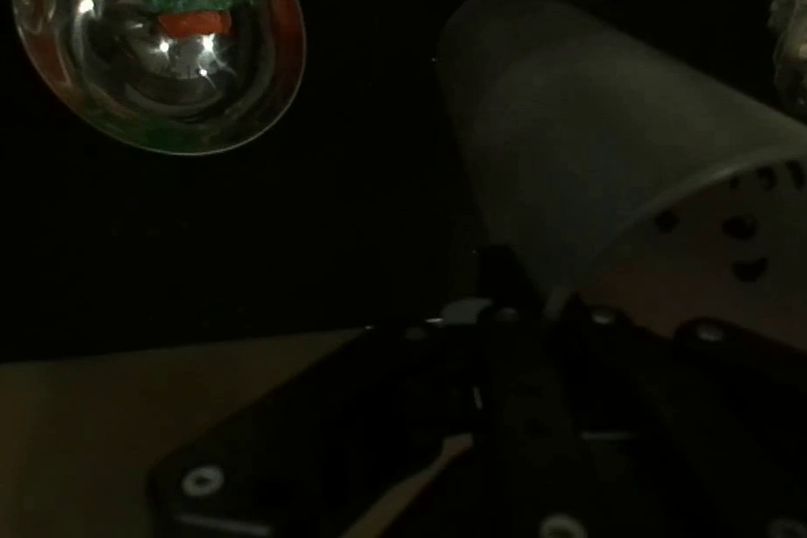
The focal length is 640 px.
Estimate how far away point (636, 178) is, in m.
0.127
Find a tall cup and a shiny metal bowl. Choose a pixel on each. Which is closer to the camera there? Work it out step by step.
Tall cup: pixel (611, 118), depth: about 14.5 cm
Shiny metal bowl: pixel (93, 74), depth: about 29.1 cm
Comparison: 14.5 < 29.1
Closer: tall cup
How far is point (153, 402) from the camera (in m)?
0.451
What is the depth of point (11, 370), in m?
0.482
